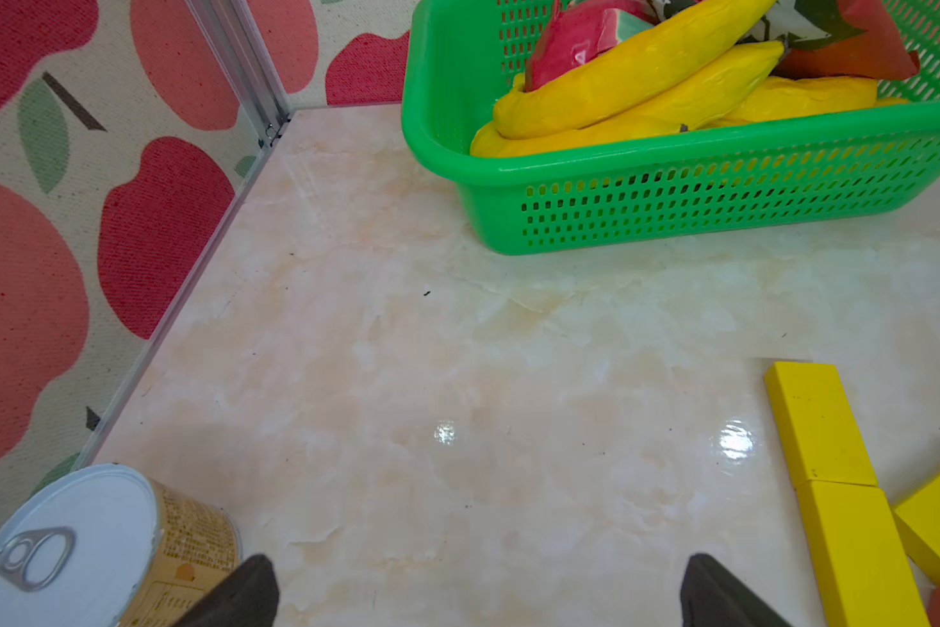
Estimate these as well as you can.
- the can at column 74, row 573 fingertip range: 17.5 cm
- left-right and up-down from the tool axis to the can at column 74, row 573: left by 15.7 cm; down by 6.4 cm
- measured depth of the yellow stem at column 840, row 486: 19.7 cm
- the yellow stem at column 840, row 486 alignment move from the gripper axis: right by 16.4 cm; down by 6.0 cm
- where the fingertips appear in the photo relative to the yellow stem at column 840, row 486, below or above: below
